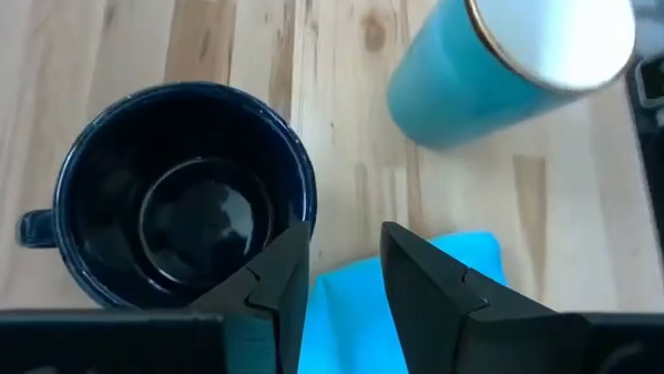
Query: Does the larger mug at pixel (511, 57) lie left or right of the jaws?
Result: right
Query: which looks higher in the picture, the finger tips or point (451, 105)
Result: Point (451, 105)
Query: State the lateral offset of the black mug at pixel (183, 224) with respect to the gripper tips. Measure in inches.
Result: 3 to the left
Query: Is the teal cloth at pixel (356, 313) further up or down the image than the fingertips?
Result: Down
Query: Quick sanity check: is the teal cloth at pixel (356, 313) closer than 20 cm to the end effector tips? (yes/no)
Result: Yes
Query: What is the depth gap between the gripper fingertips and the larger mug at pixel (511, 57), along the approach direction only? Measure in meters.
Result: 0.07
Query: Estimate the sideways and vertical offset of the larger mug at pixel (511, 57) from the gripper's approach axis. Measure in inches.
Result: 3 to the right; 2 up
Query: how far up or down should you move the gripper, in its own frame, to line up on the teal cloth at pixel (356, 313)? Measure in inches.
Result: 4 down
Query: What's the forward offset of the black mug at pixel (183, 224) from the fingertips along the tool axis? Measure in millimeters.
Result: 74
